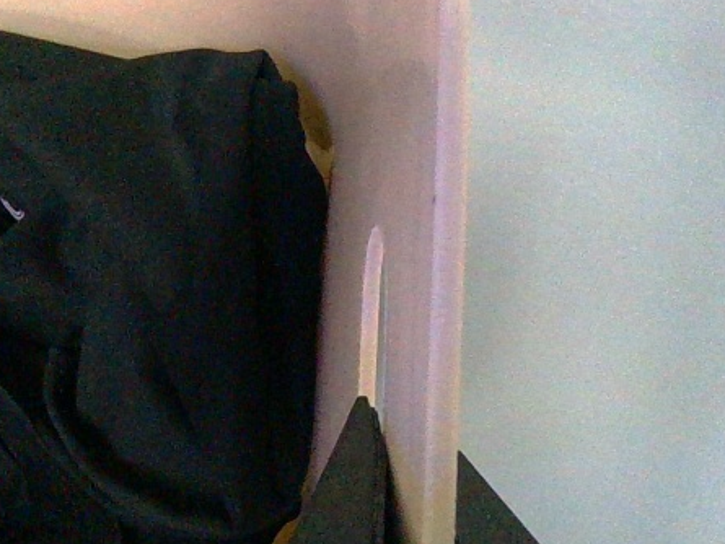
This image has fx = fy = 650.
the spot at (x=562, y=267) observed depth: 35 cm.
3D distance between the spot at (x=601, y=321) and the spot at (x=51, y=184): 28 cm.
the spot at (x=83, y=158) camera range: 19 cm.
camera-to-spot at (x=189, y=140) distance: 19 cm.
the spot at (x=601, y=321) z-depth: 35 cm.
